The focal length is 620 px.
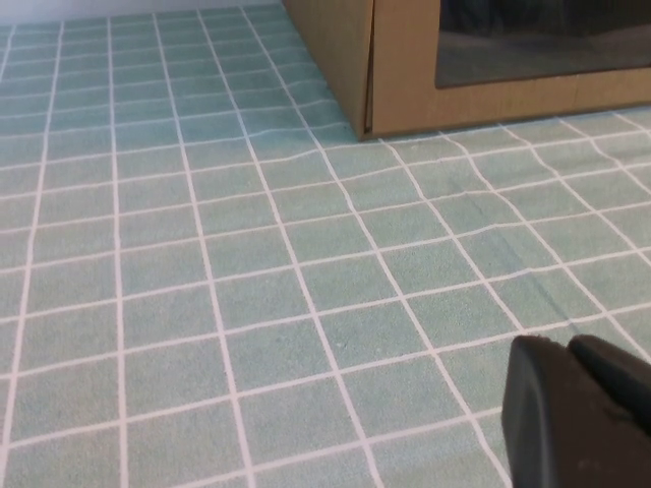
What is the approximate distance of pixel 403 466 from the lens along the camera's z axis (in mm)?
249

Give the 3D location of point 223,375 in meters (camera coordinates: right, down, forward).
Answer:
(-0.049, 0.059, 0.288)

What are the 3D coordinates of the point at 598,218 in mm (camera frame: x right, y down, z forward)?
(162, -19, 374)

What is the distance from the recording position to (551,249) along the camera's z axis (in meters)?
0.35

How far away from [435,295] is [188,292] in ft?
0.43

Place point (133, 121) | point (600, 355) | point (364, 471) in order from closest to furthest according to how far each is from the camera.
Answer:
point (600, 355) < point (364, 471) < point (133, 121)

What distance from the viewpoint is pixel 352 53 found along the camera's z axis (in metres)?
0.44

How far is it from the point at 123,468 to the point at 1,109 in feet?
1.27

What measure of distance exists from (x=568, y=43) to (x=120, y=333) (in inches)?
14.86

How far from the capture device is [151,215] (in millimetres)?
393

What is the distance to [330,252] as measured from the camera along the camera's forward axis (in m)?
0.36

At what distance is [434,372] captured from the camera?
0.28 metres

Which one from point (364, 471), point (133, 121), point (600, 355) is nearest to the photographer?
point (600, 355)

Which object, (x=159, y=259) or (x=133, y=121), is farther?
(x=133, y=121)

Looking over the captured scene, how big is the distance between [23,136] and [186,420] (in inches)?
12.47

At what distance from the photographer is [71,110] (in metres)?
0.51

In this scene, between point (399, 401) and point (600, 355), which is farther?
point (399, 401)

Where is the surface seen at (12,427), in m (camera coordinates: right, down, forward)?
(-0.136, 0.077, 0.270)

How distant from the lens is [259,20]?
0.67 meters

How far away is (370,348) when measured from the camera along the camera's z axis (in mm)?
298

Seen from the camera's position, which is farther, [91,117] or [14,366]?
[91,117]

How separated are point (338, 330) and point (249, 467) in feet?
0.27

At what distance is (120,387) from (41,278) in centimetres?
10.2
